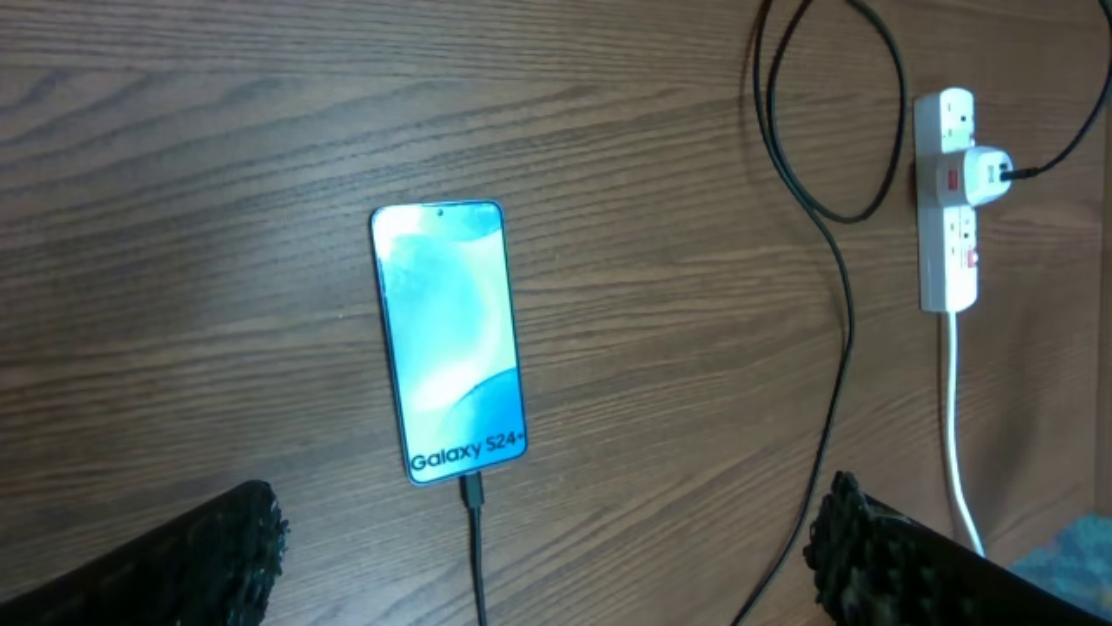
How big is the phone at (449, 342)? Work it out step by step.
Actual size ≈ 15.6 cm
Edge pixels: (434, 204), (464, 472)
Size in pixels = √((464 − 434)² + (472 − 204)²) = 270 px
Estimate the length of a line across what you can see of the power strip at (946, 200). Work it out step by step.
Actual size ≈ 20.1 cm
Edge pixels: (943, 91), (949, 310)
Size in pixels = √((949 − 943)² + (310 − 91)²) = 219 px
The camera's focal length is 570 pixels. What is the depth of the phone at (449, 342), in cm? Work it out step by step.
Depth = focal length × actual size / size in pixels = 570 × 15.6 / 270 = 32.9 cm
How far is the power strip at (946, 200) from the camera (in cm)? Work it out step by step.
Depth = focal length × actual size / size in pixels = 570 × 20.1 / 219 = 52.3 cm
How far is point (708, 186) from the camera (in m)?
0.415
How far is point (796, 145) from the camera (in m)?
0.455
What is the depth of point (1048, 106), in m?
0.641
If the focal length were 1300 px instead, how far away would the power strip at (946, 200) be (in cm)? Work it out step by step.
Depth = focal length × actual size / size in pixels = 1300 × 20.1 / 219 = 119.3 cm
